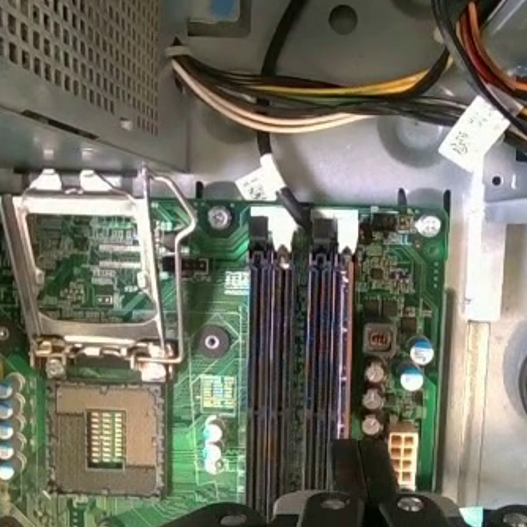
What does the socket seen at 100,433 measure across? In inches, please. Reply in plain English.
The physical width of the socket seen at 100,433 comes out to 1.6 in.

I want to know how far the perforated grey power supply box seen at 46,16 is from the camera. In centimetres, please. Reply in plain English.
In this image, the depth of the perforated grey power supply box seen at 46,16 is roughly 10.7 cm.

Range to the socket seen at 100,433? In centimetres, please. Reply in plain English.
In camera coordinates, the socket seen at 100,433 has a depth of 22.4 cm.

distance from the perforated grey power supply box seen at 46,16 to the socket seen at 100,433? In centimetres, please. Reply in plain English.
The perforated grey power supply box seen at 46,16 and the socket seen at 100,433 sit about 15.6 cm from each other.

